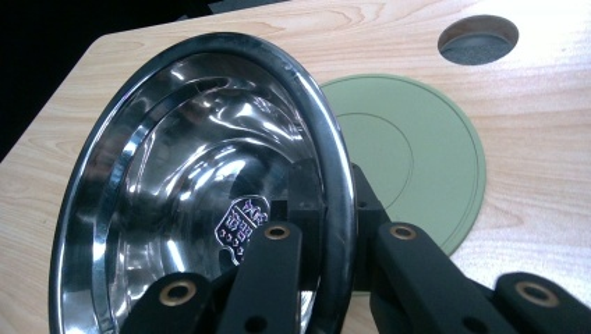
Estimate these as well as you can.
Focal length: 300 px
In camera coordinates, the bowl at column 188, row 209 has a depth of 177 millimetres.
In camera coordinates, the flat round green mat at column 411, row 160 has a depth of 187 millimetres.
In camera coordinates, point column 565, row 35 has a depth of 192 millimetres.
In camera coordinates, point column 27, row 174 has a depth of 369 millimetres.
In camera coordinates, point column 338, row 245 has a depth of 76 millimetres.
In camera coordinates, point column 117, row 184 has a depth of 171 millimetres.
